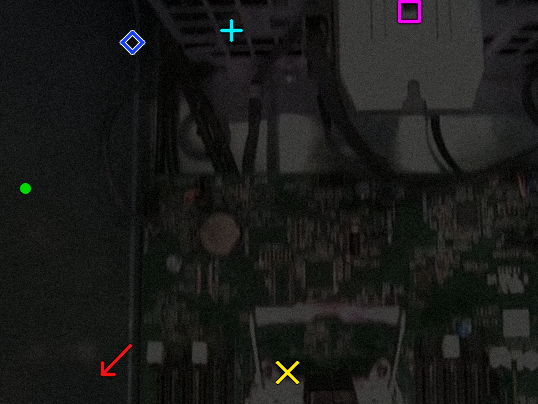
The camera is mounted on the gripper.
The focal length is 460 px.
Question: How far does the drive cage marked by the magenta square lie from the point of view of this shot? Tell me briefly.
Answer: I'd say 152 millimeters.

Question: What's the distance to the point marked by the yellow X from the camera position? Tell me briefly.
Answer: Depth: 219 millimeters.

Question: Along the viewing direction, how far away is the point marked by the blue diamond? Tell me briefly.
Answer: Estimated at 229 millimeters.

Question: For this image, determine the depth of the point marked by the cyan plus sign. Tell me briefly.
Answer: Depth: 215 millimeters.

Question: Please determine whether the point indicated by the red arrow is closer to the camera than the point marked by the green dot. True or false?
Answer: false

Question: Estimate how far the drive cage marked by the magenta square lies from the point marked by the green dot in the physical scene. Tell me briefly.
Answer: Best guess: 136 millimeters.

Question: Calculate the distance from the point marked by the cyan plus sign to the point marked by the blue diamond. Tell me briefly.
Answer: My estimate is 52 millimeters.

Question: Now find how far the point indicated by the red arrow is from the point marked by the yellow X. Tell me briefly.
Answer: The distance is about 82 millimeters.

